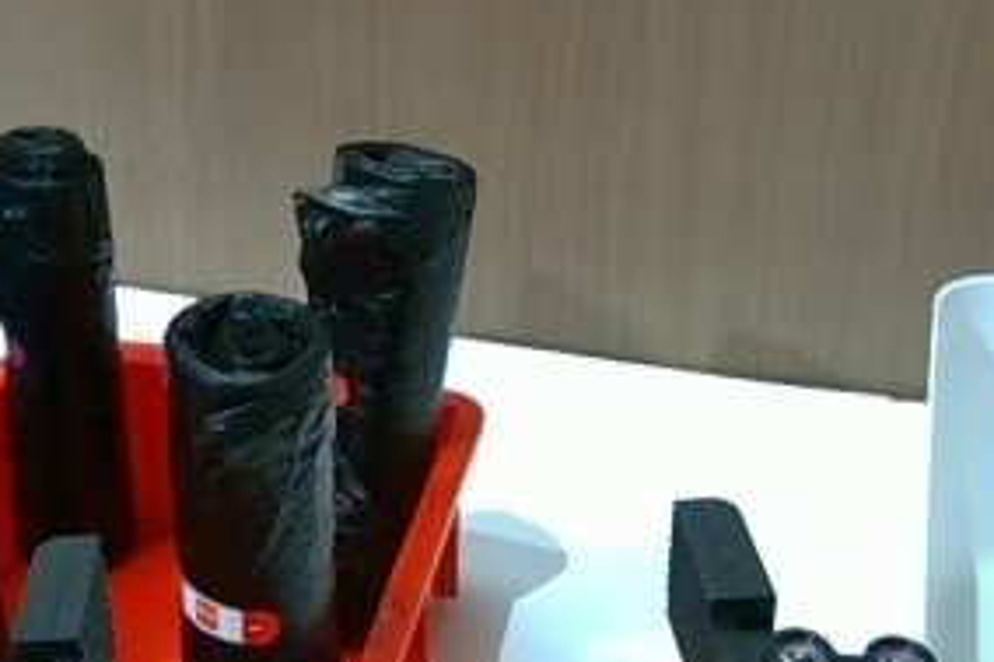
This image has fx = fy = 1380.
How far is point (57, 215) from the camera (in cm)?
45.0
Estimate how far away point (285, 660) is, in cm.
34.9
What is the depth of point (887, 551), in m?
0.52
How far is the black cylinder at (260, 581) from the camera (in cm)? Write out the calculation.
Actual span ~ 3.7 cm
Endpoints: (184, 585), (331, 578)
Span in pixels = sqrt((331 - 184)**2 + (585 - 578)**2) = 147 px
Depth = focal length * actual span / span in pixels = 1380 * 3.7 / 147 = 34.7 cm
